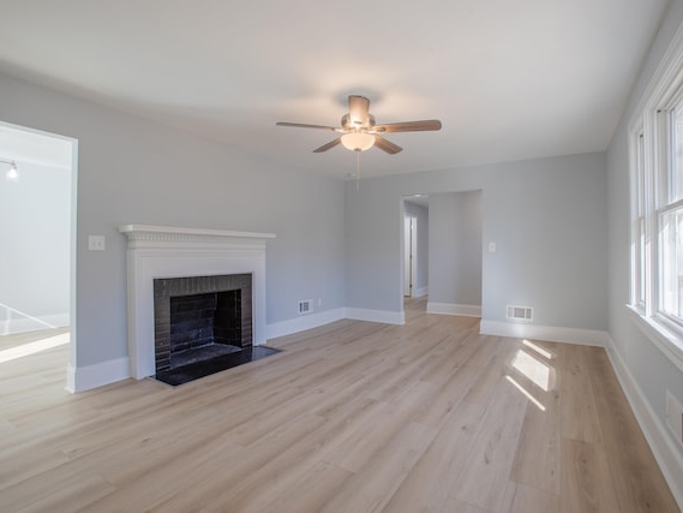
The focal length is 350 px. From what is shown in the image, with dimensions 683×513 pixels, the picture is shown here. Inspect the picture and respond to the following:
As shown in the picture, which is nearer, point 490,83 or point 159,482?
point 159,482

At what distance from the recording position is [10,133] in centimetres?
372

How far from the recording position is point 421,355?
3.91m

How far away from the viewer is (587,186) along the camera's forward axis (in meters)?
4.35

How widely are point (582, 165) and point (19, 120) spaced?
5.71 meters

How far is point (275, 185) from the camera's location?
476 centimetres

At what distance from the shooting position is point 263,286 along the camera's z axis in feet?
14.2

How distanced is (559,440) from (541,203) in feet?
11.0

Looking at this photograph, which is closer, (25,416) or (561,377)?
(25,416)

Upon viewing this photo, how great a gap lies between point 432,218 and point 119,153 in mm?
5272

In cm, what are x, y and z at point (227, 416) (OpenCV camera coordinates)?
(-80, 112, 244)

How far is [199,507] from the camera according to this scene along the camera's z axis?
1.55 metres

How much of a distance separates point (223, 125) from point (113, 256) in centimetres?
160

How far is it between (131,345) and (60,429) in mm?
958

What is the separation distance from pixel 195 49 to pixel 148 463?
2448 millimetres

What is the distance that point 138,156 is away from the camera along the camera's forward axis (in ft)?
10.8

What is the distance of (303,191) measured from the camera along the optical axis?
522 cm

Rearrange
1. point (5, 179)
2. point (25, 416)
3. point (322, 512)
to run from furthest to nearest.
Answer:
1. point (5, 179)
2. point (25, 416)
3. point (322, 512)

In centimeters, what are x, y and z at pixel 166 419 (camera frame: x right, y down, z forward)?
(-120, 112, 239)

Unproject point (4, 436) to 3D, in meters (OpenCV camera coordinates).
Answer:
(-2.10, 1.12, 2.18)

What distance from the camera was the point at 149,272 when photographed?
3.21 m

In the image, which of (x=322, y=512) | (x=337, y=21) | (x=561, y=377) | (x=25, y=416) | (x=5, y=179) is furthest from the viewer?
(x=5, y=179)
